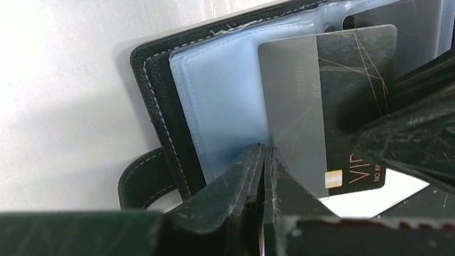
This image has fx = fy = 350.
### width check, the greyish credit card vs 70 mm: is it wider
no

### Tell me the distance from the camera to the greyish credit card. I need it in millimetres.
141

